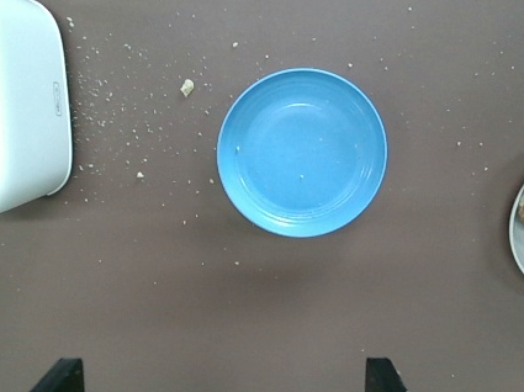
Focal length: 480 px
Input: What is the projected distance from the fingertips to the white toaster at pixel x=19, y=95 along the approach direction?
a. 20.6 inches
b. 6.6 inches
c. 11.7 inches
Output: c
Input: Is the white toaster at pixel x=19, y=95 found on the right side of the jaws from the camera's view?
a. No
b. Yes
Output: a
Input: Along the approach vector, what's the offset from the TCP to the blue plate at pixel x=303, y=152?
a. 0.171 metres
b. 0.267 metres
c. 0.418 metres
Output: c
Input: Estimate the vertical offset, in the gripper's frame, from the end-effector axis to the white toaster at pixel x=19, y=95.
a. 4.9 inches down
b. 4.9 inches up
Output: b
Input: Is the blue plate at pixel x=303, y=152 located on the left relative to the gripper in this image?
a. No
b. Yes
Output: a
